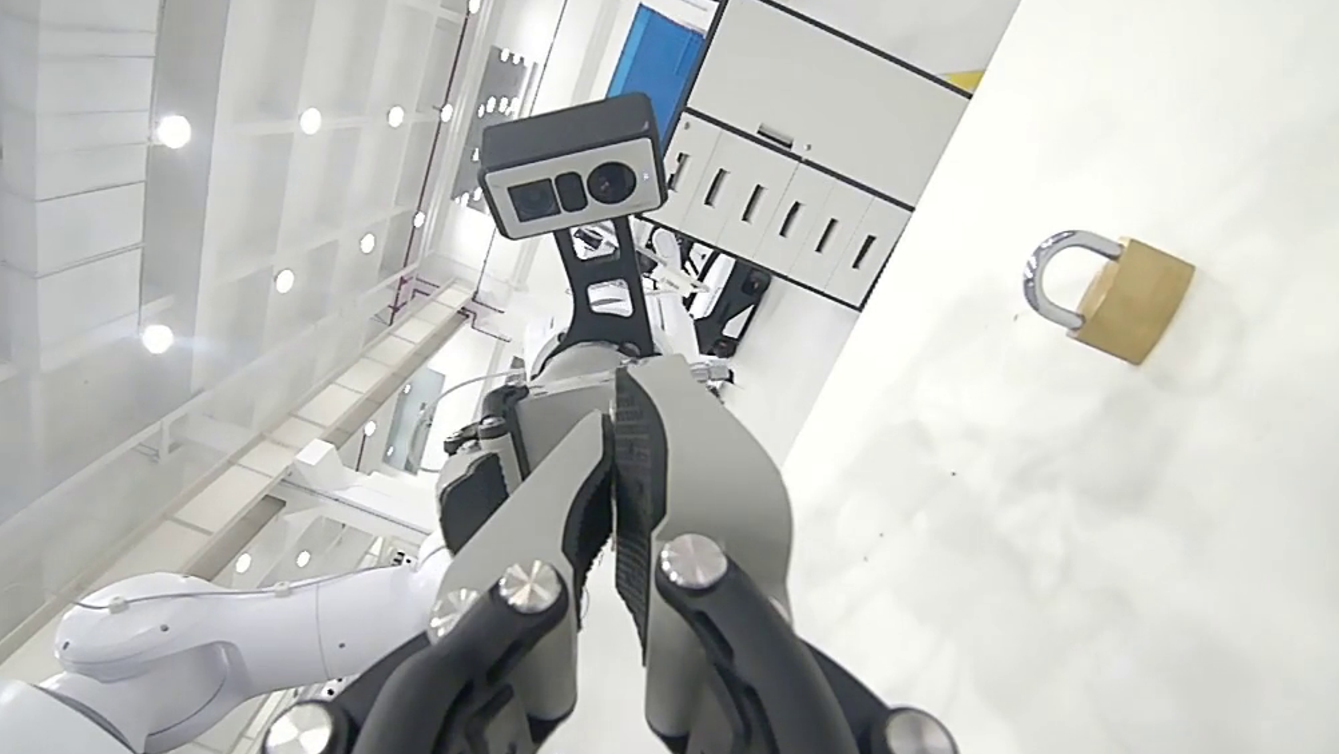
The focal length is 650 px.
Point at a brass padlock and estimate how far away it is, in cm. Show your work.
Position in the image: (1127, 308)
Endpoints: (1078, 340), (1122, 240)
Size in the image = √((1122 - 1078)² + (340 - 240)²) = 109 px
Actual size ≈ 4.1 cm
Depth = focal length · actual size / size in the image = 650 · 4.1 / 109 = 24.4 cm
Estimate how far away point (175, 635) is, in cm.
46.6
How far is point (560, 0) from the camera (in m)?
5.830
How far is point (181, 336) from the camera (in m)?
4.185
